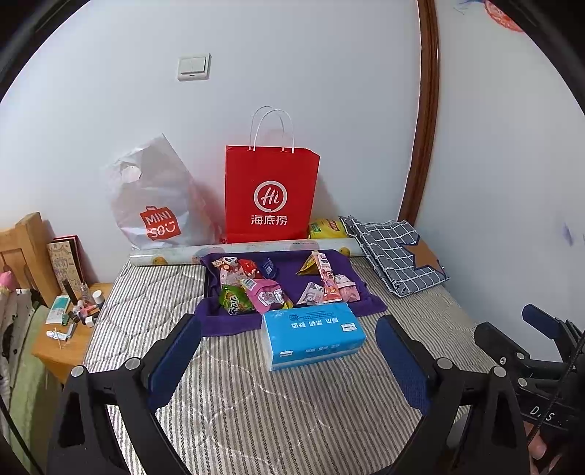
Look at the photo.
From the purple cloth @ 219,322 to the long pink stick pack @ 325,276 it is 23 cm.
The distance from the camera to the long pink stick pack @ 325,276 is 45 cm.
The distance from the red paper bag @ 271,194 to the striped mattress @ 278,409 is 47 cm.
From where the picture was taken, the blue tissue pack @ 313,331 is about 33 cm away.
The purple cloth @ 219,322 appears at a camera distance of 35 cm.
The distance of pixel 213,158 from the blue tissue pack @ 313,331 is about 52 cm.
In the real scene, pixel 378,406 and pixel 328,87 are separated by 78 cm, point to point.
